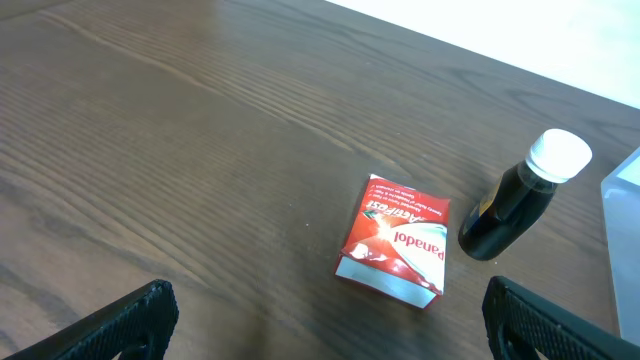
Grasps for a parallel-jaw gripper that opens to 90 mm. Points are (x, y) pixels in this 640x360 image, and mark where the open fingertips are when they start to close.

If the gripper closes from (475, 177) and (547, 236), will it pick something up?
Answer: No

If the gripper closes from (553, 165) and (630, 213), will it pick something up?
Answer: No

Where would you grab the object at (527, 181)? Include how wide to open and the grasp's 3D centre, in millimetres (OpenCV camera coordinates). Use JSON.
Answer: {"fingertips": [[501, 156], [571, 204]], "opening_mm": 52, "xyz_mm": [143, -1, 218]}

